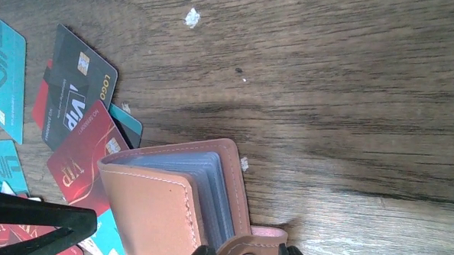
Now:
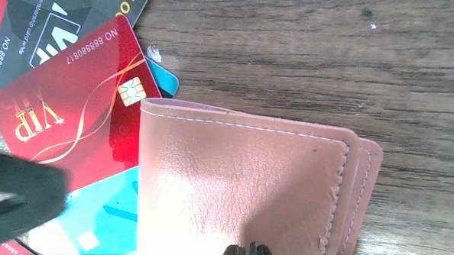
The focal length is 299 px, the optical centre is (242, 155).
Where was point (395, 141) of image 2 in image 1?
[273, 161]
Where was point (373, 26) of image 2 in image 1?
[244, 80]
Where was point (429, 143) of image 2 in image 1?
[295, 161]
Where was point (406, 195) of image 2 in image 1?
[290, 201]
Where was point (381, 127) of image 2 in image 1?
[263, 151]
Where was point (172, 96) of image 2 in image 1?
[139, 135]
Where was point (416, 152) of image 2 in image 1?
[289, 168]
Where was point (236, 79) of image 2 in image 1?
[173, 121]
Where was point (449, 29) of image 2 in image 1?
[290, 78]
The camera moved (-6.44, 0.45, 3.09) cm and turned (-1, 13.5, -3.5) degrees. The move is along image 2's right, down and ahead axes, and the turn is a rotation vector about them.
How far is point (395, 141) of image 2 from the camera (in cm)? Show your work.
Same point in image 1: (273, 161)
Lens distortion: small
Without the rotation = (273, 161) rotated by (1, -13.5, 3.5) degrees = (202, 155)
Disparity in x = 202 - 395 = -193 px
Pixels from centre = 202 - 242 = -40 px
Depth = (focal length * move right - pixels from centre * move ahead) / disparity = (299 * (-6.44) - (-40) * 3.09) / (-193) = (-1925.56 - (-123.6)) / (-193) = -1801.96 / (-193) = 9.3 cm
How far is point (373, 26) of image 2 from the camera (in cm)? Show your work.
Same point in image 1: (244, 80)
Lens distortion: small
Without the rotation = (244, 80) rotated by (1, -13.5, 3.5) degrees = (177, 71)
Disparity in x = 177 - 373 = -196 px
Pixels from centre = 177 - 242 = -65 px
Depth = (focal length * move right - pixels from centre * move ahead) / disparity = (299 * (-6.44) - (-65) * 3.09) / (-196) = (-1925.56 - (-200.85)) / (-196) = -1724.71 / (-196) = 8.8 cm
